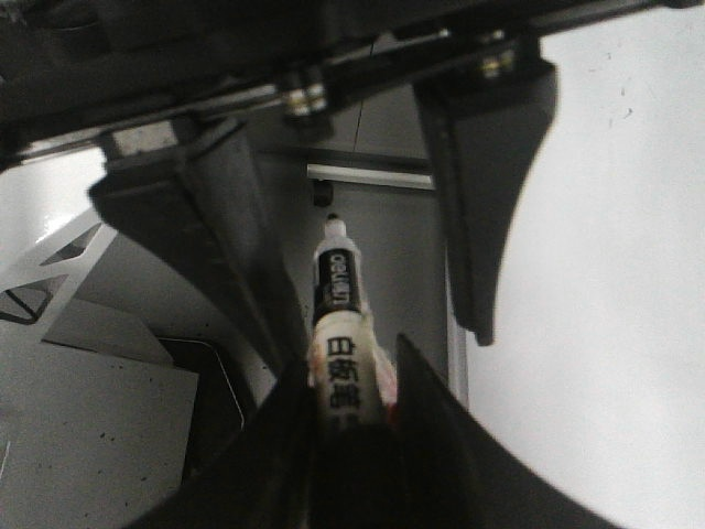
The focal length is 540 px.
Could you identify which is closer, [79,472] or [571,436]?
[571,436]

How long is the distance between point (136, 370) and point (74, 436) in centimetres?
13.0

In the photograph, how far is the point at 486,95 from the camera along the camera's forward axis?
0.334ft

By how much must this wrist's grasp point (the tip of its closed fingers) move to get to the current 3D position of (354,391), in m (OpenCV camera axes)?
(-0.002, -0.007, -0.021)

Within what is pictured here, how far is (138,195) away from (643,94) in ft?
1.214

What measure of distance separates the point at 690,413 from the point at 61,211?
42.3cm

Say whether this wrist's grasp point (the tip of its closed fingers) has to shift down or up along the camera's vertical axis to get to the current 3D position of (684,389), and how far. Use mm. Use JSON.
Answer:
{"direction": "down", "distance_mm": 43}

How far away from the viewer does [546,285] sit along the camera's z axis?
0.390 m

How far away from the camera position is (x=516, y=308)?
406 millimetres

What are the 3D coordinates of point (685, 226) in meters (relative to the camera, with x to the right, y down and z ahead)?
(0.198, -0.015, 0.322)

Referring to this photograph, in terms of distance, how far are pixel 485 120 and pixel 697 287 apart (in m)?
0.271

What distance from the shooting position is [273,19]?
0.081 meters

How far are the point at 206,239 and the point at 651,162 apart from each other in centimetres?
33.4

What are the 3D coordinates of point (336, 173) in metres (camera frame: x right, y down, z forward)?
(-0.028, -0.175, 1.211)

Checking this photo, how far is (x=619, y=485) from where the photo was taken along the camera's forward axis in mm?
311

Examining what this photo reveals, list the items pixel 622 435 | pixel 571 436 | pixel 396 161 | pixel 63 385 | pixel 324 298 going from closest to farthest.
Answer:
pixel 324 298 < pixel 622 435 < pixel 571 436 < pixel 63 385 < pixel 396 161

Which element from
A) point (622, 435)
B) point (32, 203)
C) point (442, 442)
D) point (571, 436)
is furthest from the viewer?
point (32, 203)

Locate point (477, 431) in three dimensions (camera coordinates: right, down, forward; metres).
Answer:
(0.019, 0.026, 0.079)

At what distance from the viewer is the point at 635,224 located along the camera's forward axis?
1.143ft

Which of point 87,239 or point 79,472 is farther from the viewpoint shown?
point 79,472

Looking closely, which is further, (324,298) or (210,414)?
(210,414)

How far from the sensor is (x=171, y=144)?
10.1 cm

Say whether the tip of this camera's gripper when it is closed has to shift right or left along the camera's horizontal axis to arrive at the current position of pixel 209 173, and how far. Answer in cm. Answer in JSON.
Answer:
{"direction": "left", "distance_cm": 3.0}

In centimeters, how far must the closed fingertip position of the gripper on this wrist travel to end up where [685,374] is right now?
26.0

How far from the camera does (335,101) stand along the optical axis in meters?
0.100

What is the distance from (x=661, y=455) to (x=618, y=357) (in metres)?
0.059

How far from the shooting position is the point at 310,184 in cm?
126.7
